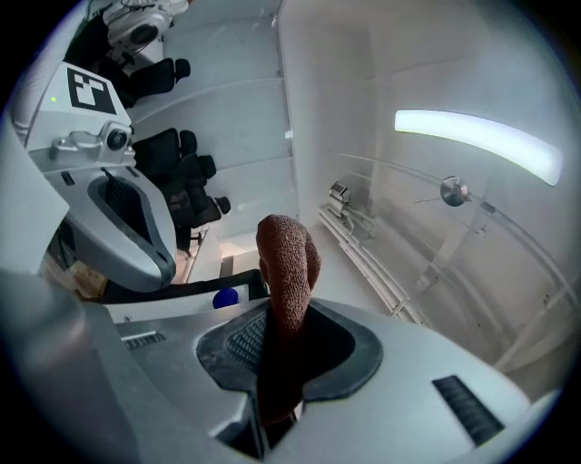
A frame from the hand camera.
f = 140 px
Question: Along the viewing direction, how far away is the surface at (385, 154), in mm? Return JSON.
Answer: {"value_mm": 1781}

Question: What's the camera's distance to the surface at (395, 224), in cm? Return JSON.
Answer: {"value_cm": 198.9}

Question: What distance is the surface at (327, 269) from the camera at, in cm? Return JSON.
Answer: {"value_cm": 209.9}

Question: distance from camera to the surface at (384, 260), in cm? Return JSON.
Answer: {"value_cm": 195.0}

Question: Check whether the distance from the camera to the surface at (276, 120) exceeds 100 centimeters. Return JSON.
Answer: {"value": true}

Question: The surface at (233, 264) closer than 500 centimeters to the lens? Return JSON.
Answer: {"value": true}

